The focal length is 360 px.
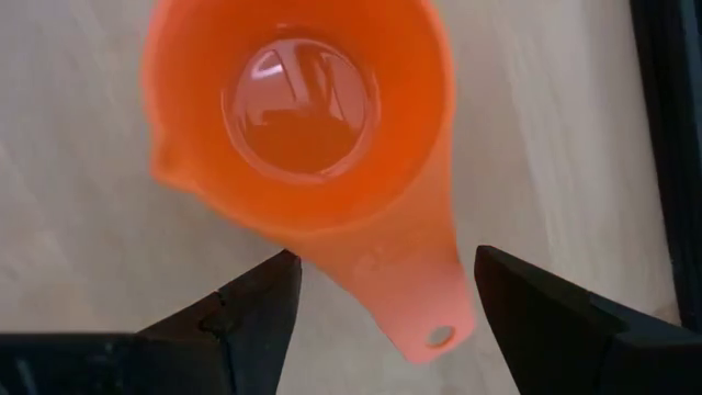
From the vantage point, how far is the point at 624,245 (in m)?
0.158

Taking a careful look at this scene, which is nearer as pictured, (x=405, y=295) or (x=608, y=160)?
(x=405, y=295)

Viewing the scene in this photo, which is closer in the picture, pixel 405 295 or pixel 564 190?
pixel 405 295

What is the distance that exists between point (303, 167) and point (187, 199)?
0.044 m

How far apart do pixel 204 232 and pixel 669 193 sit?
0.649 ft

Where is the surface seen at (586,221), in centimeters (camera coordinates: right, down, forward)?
(10.2, 0.9, 15.4)

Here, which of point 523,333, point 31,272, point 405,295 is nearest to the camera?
point 523,333

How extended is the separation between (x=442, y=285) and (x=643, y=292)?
0.124 m

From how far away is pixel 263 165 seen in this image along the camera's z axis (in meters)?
0.125

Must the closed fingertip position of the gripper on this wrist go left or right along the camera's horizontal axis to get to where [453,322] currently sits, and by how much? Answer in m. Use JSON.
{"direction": "right", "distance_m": 0.022}

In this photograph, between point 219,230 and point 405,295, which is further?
point 219,230

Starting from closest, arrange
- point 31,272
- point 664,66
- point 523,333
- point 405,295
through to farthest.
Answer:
point 523,333 < point 405,295 < point 31,272 < point 664,66

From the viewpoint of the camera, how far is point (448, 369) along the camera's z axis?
0.154m

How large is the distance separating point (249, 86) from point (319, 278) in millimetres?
75

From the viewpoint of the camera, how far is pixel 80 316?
128 millimetres

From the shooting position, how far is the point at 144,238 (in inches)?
5.03

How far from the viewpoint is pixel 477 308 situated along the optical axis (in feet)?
0.499

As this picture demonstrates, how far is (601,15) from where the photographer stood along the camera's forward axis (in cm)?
14.1

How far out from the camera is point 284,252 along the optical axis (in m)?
0.100

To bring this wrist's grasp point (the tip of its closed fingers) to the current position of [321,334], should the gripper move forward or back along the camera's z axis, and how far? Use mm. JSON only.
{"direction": "forward", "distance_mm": 34}

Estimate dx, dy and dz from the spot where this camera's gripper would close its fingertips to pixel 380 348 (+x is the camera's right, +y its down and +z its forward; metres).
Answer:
(0.001, 0.043, 0.038)

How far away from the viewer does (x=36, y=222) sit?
4.78 inches

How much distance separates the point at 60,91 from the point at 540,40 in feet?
0.574

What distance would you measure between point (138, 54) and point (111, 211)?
2.17 inches

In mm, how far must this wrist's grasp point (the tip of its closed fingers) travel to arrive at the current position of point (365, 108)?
53

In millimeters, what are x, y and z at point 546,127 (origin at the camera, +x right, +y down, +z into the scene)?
(80, -30, 145)

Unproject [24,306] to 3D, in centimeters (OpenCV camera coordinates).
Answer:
(-11.5, 3.8, 12.4)
